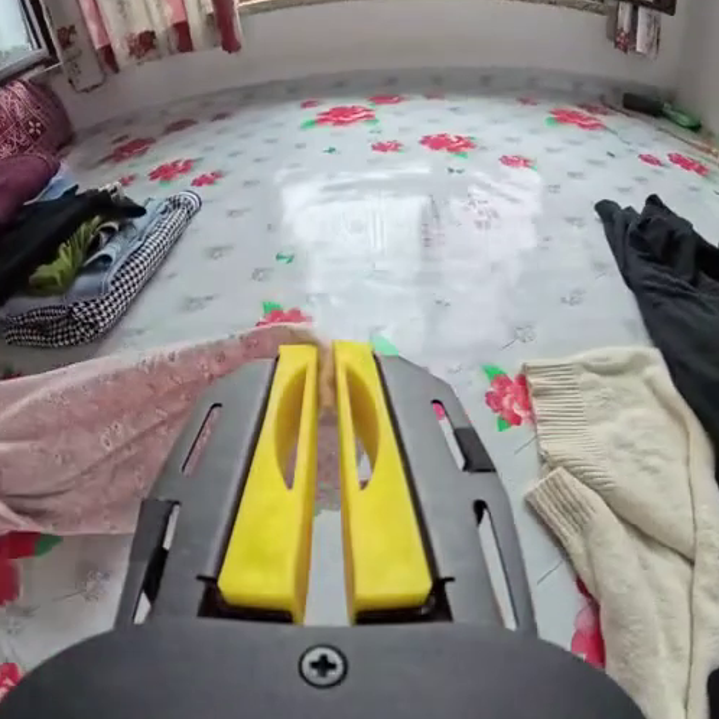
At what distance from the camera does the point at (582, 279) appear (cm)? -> ~55.8 cm
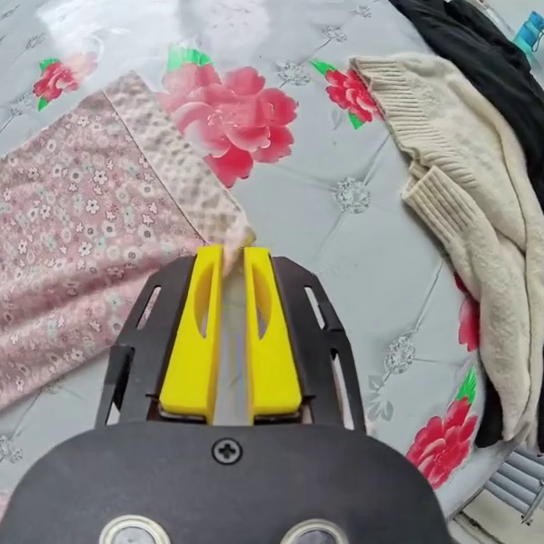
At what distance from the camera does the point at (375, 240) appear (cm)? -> ~19.7 cm
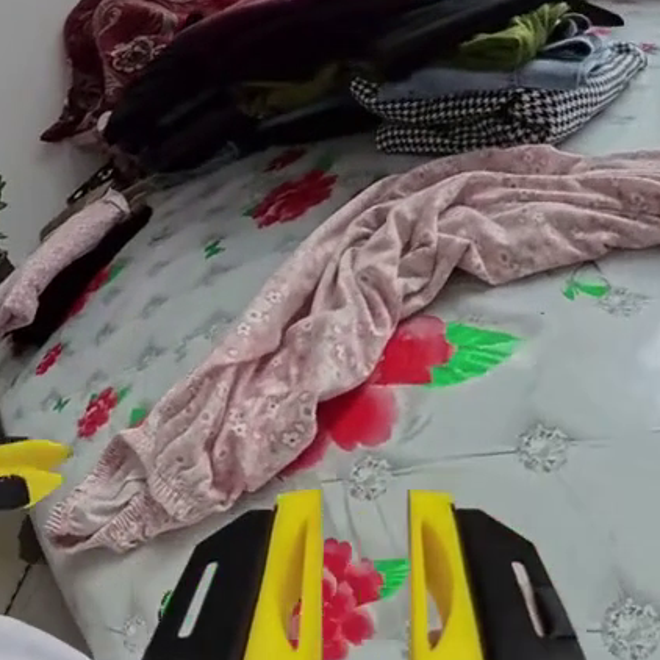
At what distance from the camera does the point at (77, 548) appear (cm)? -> ~32.3 cm
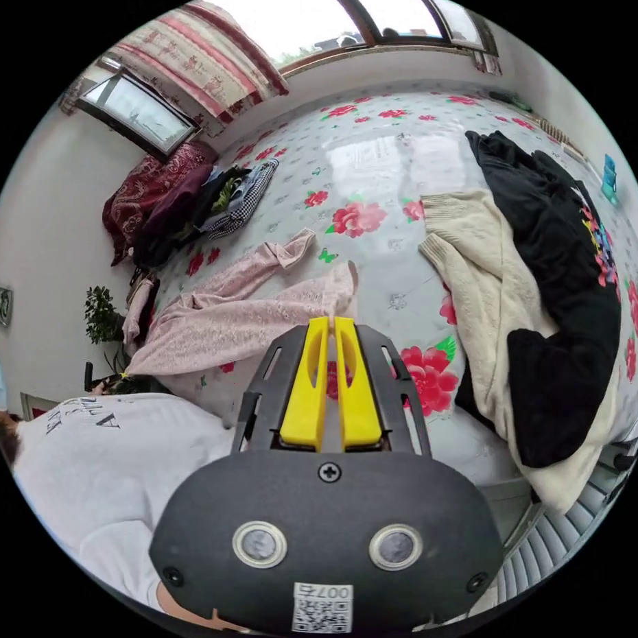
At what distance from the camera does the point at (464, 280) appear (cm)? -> ~26.4 cm
